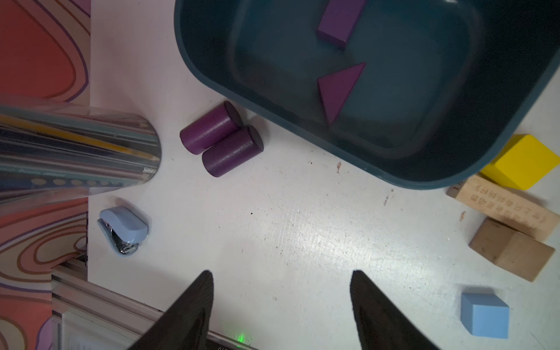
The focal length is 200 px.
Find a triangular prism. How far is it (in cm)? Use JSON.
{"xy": [335, 84], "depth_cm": 16.3}
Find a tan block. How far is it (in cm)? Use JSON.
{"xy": [467, 191], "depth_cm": 16.9}
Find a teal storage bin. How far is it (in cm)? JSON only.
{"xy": [463, 61], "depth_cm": 16.8}
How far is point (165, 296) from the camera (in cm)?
26.9
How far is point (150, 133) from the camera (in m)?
0.233
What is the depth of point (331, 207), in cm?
20.9
